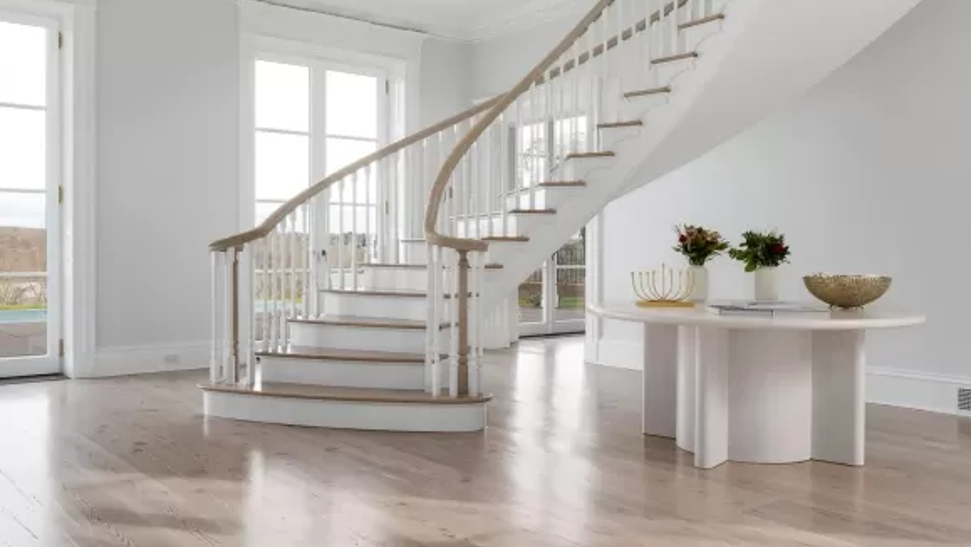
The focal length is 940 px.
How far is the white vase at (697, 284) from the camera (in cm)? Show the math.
Edge pixels: (698, 265), (699, 304)
Actual size ~ 18.3 cm
Size in pixels = sqrt((699 - 698)**2 + (304 - 265)**2) = 39 px
Depth = focal length * actual size / size in pixels = 940 * 18.3 / 39 = 441.1 cm
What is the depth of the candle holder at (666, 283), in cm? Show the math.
Edge pixels: (631, 283), (694, 283)
Actual size ~ 28.8 cm
Size in pixels = 694 - 631 = 63 px
Depth = focal length * actual size / size in pixels = 940 * 28.8 / 63 = 429.7 cm
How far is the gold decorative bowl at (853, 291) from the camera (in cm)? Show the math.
Edge pixels: (803, 281), (891, 284)
Actual size ~ 36.9 cm
Size in pixels = sqrt((891 - 803)**2 + (284 - 281)**2) = 88 px
Depth = focal length * actual size / size in pixels = 940 * 36.9 / 88 = 394.2 cm
